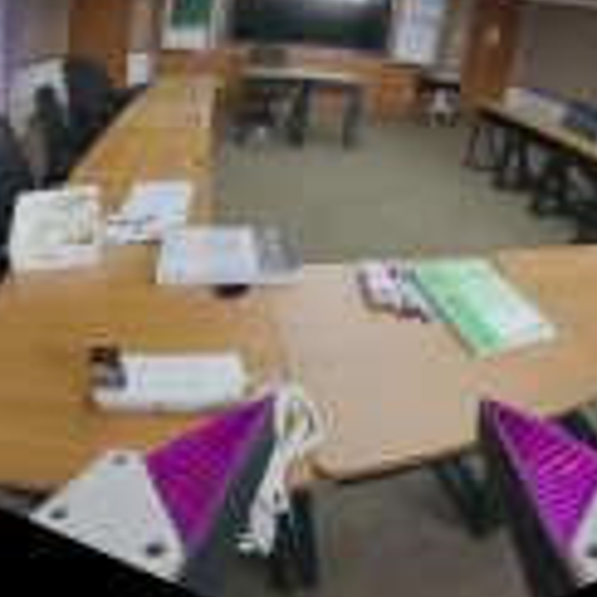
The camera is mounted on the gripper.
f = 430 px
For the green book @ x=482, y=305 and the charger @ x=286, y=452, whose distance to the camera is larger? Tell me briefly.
That would be the green book.
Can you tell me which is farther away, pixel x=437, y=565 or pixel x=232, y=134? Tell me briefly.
It's pixel x=232, y=134.
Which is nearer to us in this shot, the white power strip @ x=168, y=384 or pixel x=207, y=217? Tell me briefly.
The nearer one is the white power strip @ x=168, y=384.
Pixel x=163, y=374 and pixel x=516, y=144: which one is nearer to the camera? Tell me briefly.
Pixel x=163, y=374, it seems.
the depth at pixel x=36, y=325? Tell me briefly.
Its depth is about 0.677 meters.
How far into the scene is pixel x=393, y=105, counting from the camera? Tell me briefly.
It's roughly 5.915 meters from the lens.
